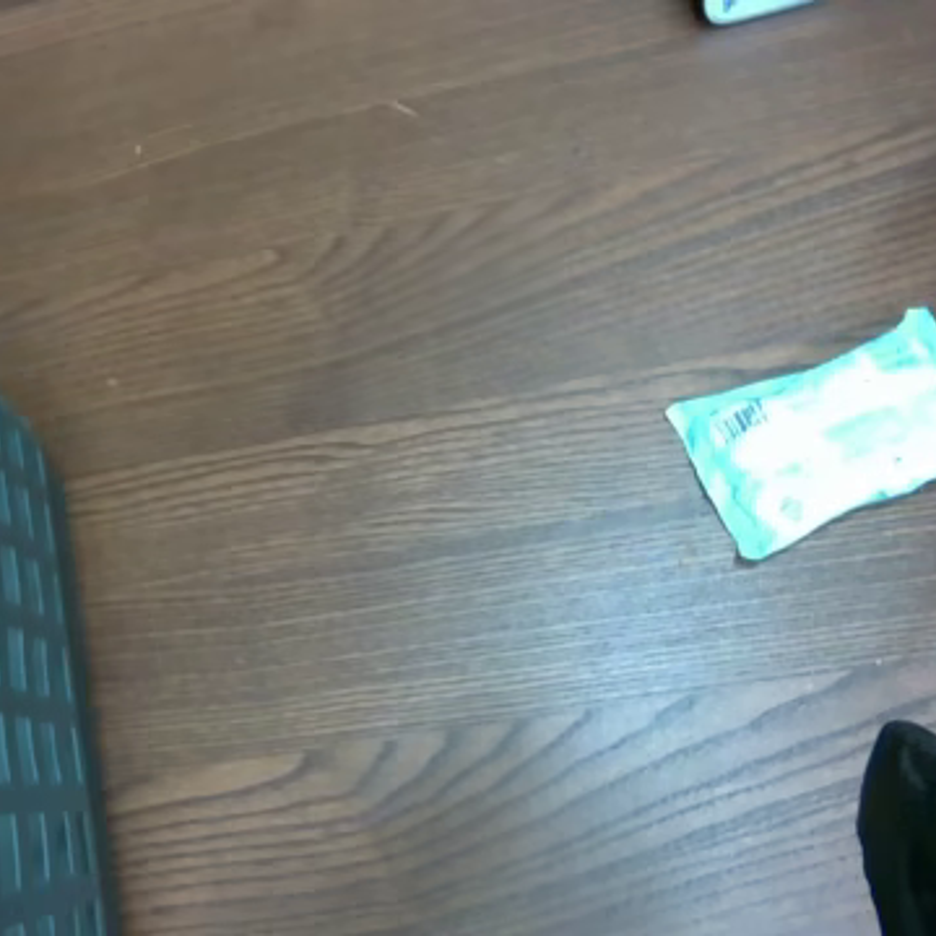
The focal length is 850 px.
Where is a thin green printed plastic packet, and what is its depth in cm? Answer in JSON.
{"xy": [833, 438], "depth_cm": 40.4}
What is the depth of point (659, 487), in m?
0.42
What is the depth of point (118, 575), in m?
0.45
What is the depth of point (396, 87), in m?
0.53
